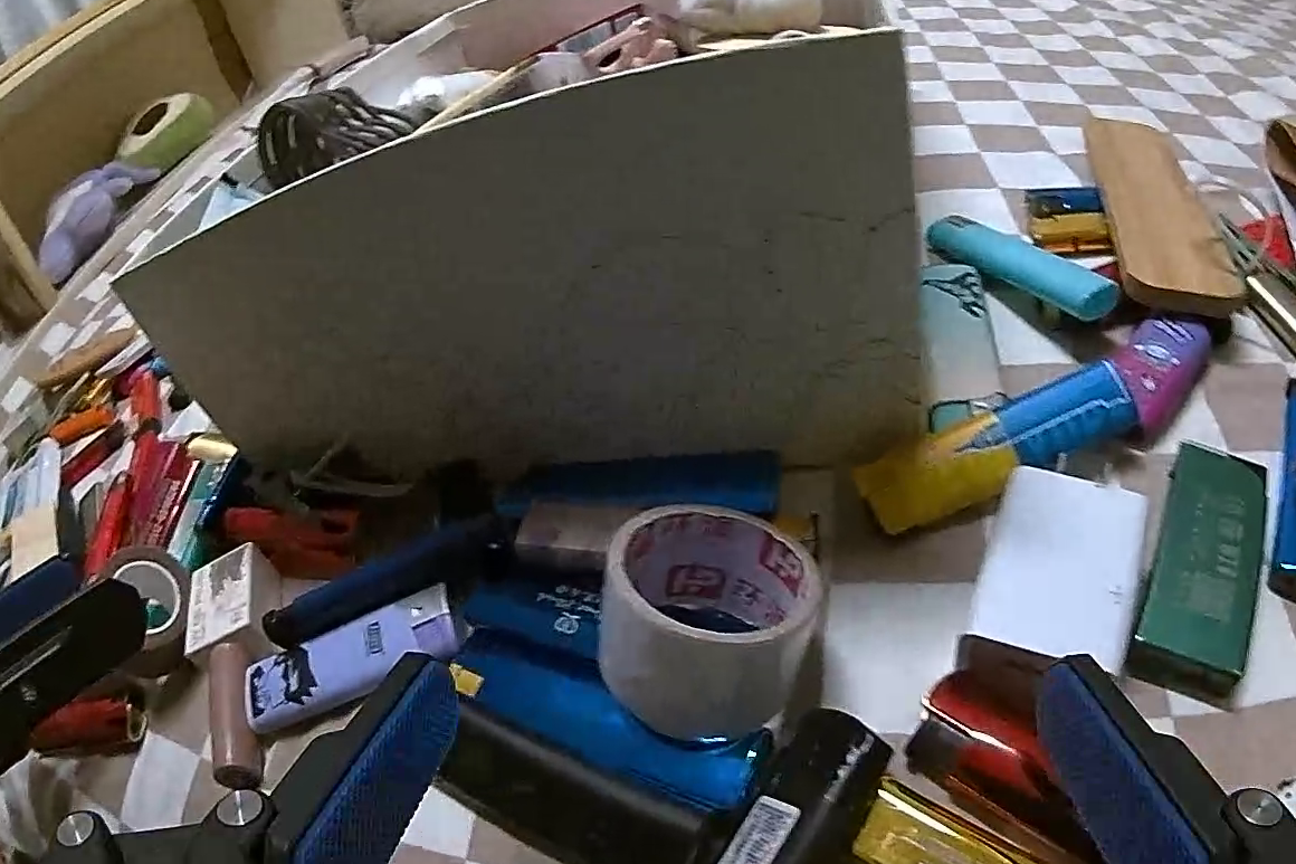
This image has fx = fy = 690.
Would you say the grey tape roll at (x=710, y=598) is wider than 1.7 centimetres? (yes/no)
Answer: Yes
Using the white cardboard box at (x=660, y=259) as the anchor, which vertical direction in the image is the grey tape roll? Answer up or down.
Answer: down
